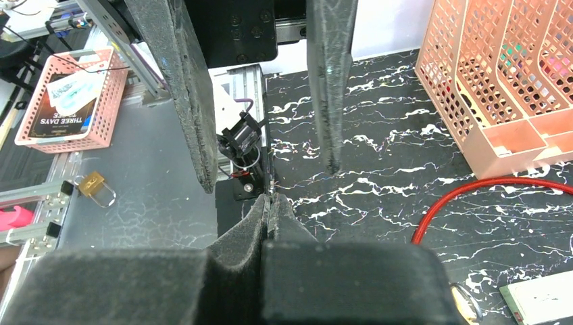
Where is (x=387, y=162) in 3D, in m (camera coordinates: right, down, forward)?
(0.212, -0.007, 0.618)

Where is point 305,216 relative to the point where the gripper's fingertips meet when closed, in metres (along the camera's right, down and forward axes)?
(0.045, 0.084, 0.439)

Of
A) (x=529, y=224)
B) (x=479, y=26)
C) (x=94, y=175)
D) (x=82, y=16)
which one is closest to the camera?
(x=529, y=224)

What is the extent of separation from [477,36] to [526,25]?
0.278 ft

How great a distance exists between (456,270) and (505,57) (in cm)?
50.5

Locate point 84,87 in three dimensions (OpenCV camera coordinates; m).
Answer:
(-0.557, -0.213, 0.795)

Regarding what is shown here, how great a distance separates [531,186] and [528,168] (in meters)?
0.037

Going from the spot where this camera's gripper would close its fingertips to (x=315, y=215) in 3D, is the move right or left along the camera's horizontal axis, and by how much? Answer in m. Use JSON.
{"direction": "right", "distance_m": 0.065}

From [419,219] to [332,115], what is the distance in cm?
51.1

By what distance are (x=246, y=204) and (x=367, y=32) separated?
54.5 centimetres

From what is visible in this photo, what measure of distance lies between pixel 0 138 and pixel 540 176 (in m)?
2.729

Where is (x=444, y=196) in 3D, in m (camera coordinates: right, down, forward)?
(0.301, 0.058, 0.558)

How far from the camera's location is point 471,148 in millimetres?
562

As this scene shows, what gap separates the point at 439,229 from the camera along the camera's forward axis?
0.533m

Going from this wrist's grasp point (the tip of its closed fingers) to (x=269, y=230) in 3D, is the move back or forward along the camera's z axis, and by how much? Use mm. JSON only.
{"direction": "back", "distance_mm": 55}

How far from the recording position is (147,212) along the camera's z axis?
0.656 meters

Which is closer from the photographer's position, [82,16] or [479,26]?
[479,26]

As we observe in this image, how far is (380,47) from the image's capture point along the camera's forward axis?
31.23 inches

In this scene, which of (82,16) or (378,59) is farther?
(82,16)

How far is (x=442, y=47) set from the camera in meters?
0.586

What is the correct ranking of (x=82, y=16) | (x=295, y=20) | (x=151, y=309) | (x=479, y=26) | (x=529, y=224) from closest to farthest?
(x=151, y=309) < (x=295, y=20) < (x=529, y=224) < (x=479, y=26) < (x=82, y=16)

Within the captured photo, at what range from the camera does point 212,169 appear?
11.6 centimetres

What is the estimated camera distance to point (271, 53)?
163 mm

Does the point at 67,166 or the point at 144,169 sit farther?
the point at 67,166

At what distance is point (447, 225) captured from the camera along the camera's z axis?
53.5 centimetres

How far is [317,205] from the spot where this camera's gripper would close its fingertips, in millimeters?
456

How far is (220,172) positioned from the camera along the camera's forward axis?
26.59 inches
